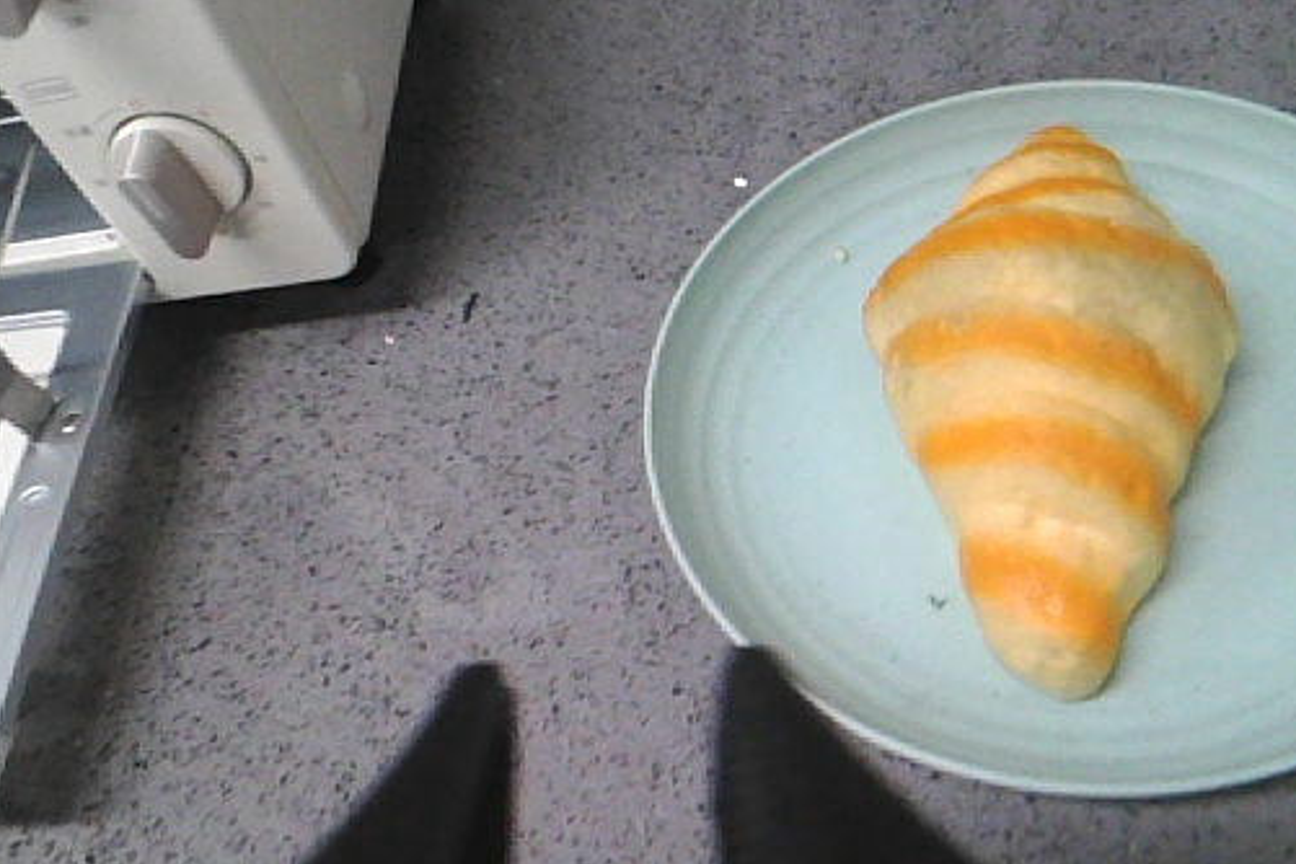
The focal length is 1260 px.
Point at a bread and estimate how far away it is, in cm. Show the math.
Pixel: (1051, 334)
Edge pixels: (925, 470), (1234, 343)
Span in the image = √((1234 − 925)² + (470 − 343)²) = 334 px
Physical span ≈ 7.7 cm
Depth = focal length × physical span ÷ span in the image = 1260 × 7.7 ÷ 334 = 29.0 cm
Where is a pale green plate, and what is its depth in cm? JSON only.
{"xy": [1286, 632], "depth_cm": 27.8}
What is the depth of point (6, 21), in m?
0.285
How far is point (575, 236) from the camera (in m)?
0.407
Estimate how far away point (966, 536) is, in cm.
28.9
